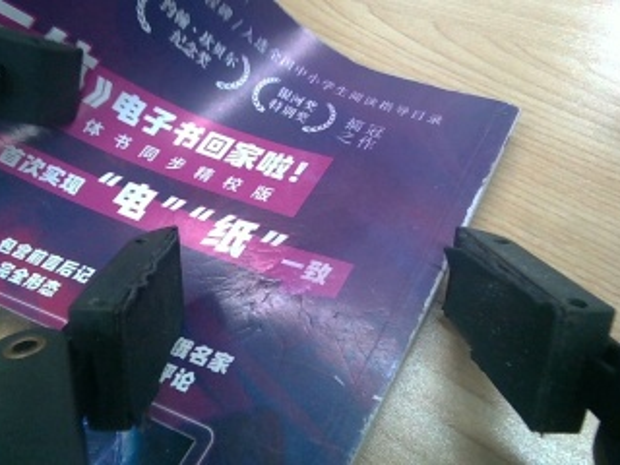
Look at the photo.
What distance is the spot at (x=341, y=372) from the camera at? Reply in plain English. 3.6 inches or so.
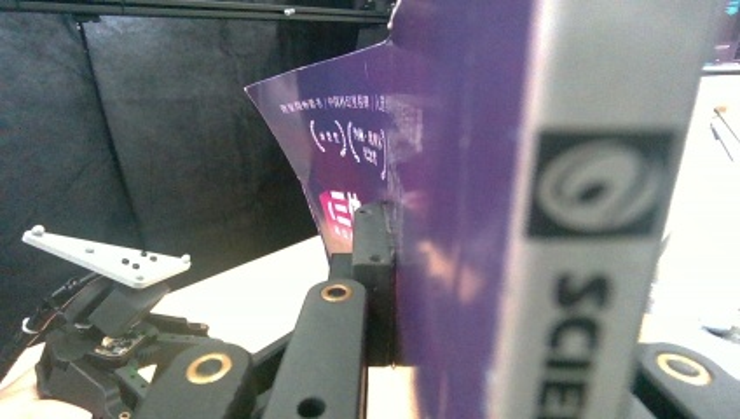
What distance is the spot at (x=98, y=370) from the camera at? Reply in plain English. 8.5 inches or so.
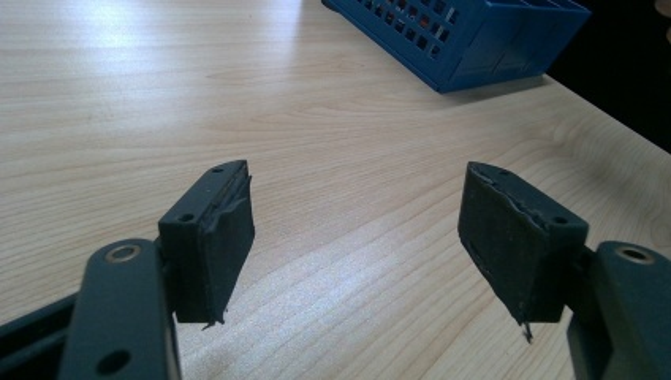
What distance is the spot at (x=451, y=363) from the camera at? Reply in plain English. 6.2 inches or so.
